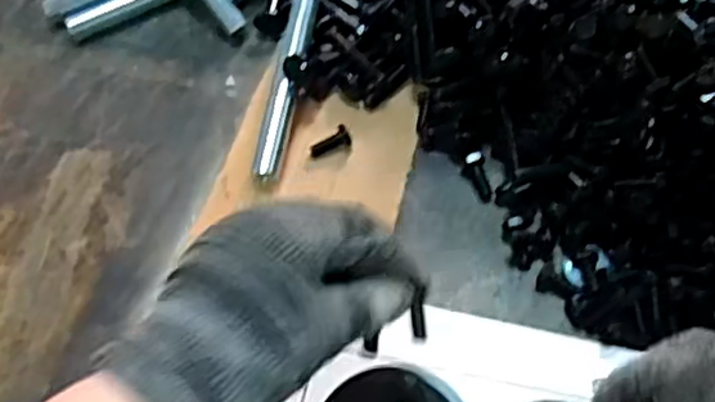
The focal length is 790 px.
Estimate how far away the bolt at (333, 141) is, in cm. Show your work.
Edge pixels: (309, 150), (351, 135)
Actual size ≈ 2.5 cm
Size in pixels = √((351 - 309)² + (150 - 135)²) = 45 px
Depth = focal length × actual size / size in pixels = 790 × 2.5 / 45 = 43.9 cm
